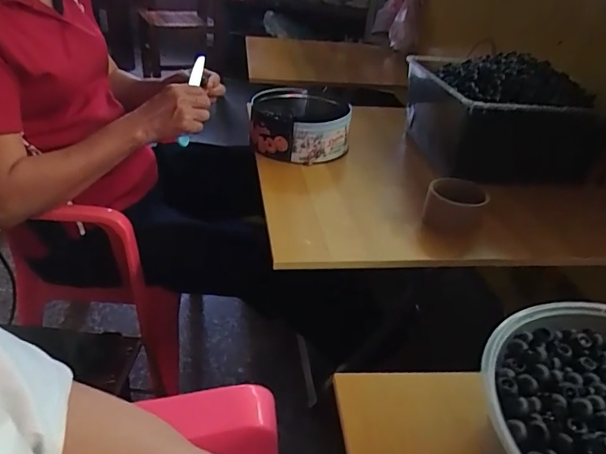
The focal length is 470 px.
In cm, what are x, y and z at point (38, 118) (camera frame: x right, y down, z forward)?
(-43.0, -17.6, 73.4)

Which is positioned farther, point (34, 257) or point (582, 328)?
point (34, 257)

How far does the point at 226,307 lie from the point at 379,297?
599 millimetres

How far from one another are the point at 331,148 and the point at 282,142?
0.302 feet

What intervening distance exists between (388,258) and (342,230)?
3.48 inches

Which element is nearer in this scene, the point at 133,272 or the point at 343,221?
the point at 343,221

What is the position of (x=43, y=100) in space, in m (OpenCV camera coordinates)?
(-0.410, -0.200, 0.716)

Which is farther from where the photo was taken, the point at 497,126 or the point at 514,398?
the point at 497,126

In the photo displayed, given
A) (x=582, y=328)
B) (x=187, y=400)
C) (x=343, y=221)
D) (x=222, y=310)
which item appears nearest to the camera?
(x=582, y=328)

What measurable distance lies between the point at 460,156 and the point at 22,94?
0.728 meters

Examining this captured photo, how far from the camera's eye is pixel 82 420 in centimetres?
30.1

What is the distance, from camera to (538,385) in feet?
1.126

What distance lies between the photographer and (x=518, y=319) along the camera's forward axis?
39.2 cm

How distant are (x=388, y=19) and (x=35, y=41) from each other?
1921mm

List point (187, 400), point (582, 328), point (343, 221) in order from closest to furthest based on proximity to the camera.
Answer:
point (582, 328) < point (187, 400) < point (343, 221)

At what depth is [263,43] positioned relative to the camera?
2.277 metres

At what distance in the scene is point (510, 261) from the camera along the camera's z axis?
644 millimetres

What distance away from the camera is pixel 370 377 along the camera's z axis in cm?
43.7

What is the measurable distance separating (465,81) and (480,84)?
1.01 inches

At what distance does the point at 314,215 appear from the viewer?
0.706m

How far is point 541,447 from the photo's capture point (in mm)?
299

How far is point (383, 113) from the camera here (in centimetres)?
115.6

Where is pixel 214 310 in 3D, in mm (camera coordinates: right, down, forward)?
(-258, 242, 1339)
